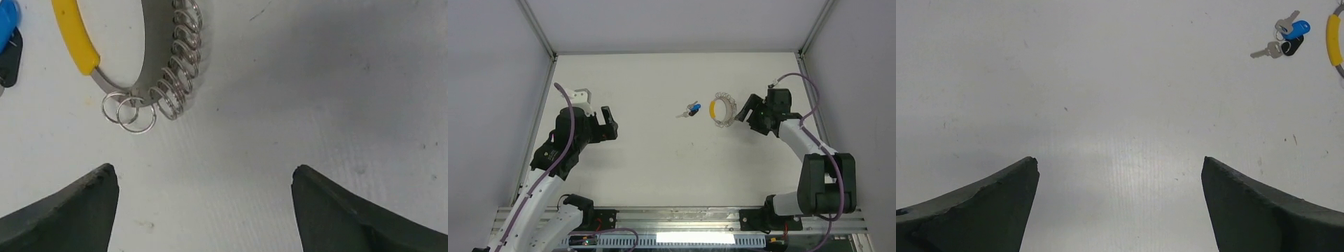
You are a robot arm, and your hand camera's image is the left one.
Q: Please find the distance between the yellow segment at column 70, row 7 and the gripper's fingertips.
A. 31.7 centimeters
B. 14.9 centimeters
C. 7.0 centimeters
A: B. 14.9 centimeters
